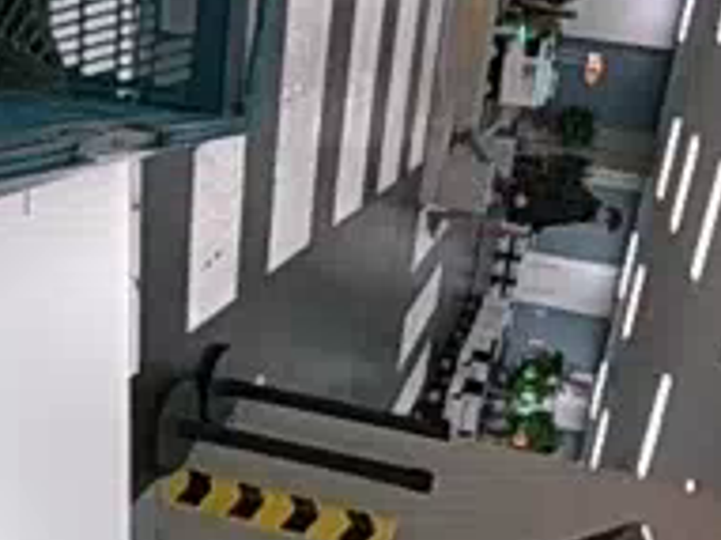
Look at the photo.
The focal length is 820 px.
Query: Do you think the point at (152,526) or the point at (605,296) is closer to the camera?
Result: Of the point at (152,526) and the point at (605,296), the camera is closer to the point at (152,526).
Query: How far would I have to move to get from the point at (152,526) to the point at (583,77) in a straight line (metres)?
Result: distance from the point at (152,526) to the point at (583,77) is roughly 13.44 m
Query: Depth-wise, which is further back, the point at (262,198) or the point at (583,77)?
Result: Between the point at (262,198) and the point at (583,77), the one lying at greater depth is the point at (583,77).
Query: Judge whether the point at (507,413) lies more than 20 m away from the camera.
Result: No
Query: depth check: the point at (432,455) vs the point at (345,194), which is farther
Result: Of the point at (432,455) and the point at (345,194), the one sitting further away is the point at (345,194).
